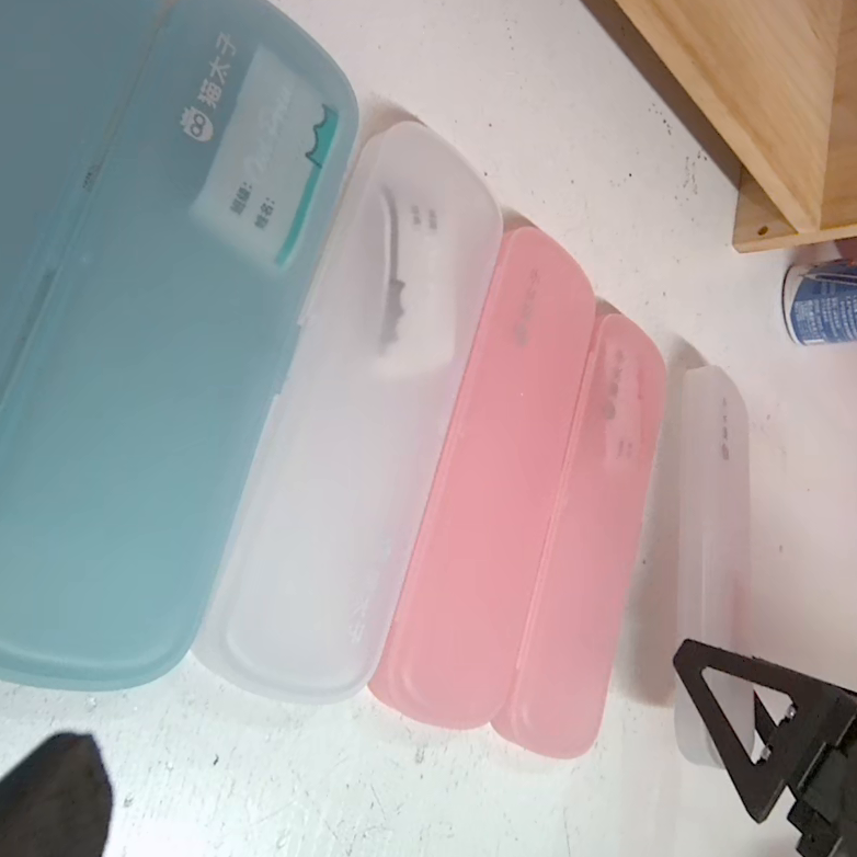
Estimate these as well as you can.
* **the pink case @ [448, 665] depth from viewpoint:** 31 centimeters
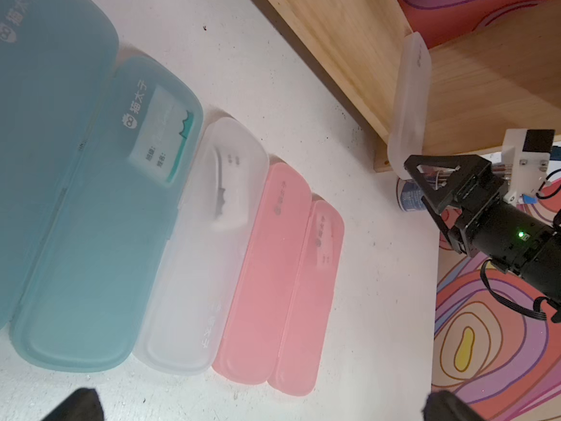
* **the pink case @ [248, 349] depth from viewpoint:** 32 centimeters
